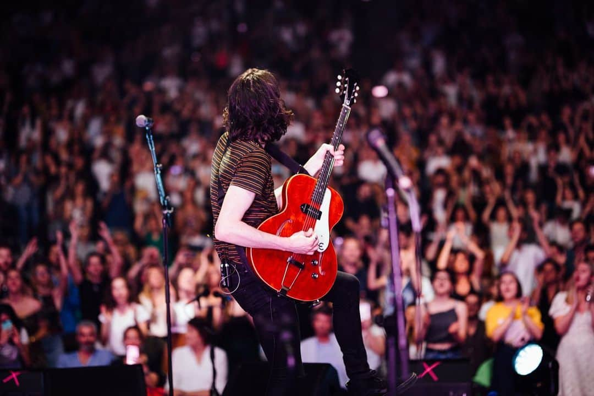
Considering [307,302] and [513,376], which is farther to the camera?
[513,376]

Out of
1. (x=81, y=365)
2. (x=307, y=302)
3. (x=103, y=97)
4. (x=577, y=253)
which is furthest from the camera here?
(x=103, y=97)

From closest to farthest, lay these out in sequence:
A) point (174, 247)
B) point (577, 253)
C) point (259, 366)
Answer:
point (259, 366) < point (577, 253) < point (174, 247)

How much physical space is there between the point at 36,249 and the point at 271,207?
5580 mm

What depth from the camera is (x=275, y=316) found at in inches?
135

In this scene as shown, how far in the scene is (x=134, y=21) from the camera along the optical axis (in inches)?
597

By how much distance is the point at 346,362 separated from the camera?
12.0 ft

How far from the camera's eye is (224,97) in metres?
12.3

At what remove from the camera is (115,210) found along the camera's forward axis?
10.0 meters

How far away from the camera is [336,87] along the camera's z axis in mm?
3869

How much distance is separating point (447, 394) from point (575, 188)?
18.5 ft

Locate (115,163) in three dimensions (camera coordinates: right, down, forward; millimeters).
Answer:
(-2697, -506, 10773)

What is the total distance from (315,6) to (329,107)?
4.21 metres

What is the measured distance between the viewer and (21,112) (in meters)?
11.3

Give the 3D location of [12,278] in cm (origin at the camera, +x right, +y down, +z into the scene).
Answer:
(-269, 77, 688)

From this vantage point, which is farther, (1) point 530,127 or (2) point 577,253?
(1) point 530,127

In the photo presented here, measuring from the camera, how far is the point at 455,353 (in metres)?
6.01

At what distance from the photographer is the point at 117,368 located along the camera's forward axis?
4.62 metres

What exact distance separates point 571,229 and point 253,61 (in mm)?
7616

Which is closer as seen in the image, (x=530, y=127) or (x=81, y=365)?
(x=81, y=365)

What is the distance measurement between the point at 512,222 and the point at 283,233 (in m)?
5.88

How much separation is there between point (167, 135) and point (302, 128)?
6.99ft

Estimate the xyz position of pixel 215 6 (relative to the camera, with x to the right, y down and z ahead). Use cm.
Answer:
(-170, -399, 1519)
